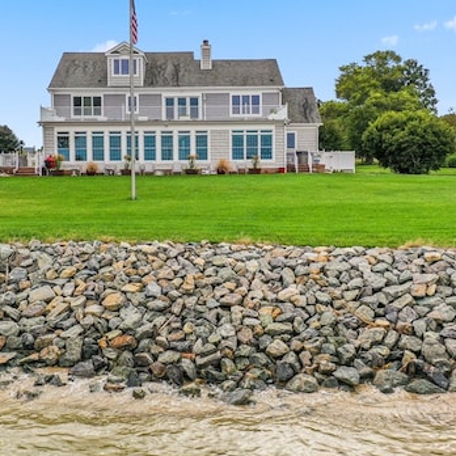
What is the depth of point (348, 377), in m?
5.941
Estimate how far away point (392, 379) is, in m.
5.914
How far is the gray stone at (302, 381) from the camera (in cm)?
583.6
